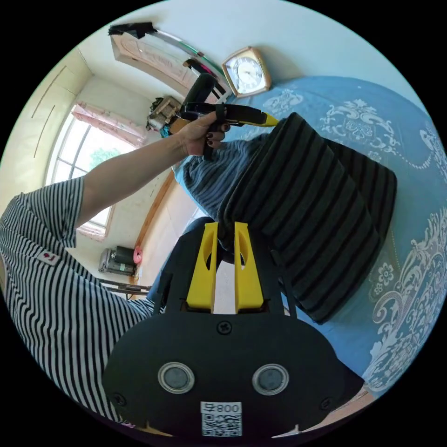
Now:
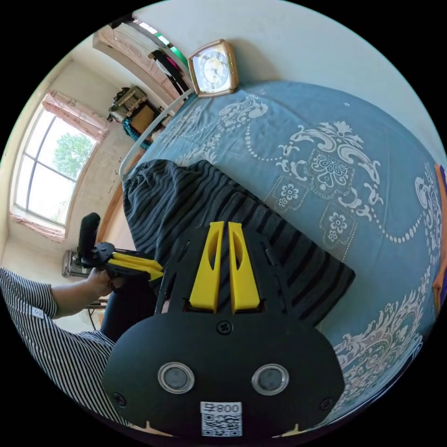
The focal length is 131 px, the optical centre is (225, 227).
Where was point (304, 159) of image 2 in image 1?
[340, 124]
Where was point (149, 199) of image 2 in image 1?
[215, 168]
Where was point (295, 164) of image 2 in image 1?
[335, 127]
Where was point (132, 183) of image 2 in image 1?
[192, 163]
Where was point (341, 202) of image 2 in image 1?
[372, 145]
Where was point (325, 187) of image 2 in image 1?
[359, 138]
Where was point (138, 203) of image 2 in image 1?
[203, 174]
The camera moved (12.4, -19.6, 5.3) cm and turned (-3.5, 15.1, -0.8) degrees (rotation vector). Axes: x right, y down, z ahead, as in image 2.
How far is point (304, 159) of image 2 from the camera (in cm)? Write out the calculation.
Same point in image 1: (340, 124)
Lens distortion: too large to triangulate
Depth ≈ 28.1 cm
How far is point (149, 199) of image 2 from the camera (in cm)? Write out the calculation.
Same point in image 1: (215, 168)
Lens distortion: too large to triangulate
Depth ≈ 48.2 cm
